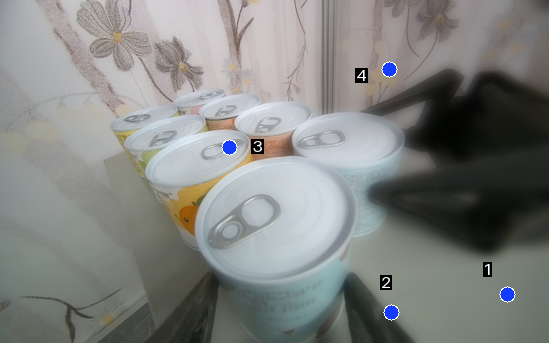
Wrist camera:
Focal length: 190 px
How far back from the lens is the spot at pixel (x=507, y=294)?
Close to 10.3 centimeters.
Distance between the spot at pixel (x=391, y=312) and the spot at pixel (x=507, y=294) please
I get 6.3 centimeters.
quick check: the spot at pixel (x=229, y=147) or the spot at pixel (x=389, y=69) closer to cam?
The spot at pixel (x=229, y=147) is closer to the camera.
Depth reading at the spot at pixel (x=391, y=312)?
The spot at pixel (x=391, y=312) sits about 10.4 centimeters away.
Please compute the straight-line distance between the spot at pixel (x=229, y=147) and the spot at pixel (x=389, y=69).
roughly 65.2 centimeters
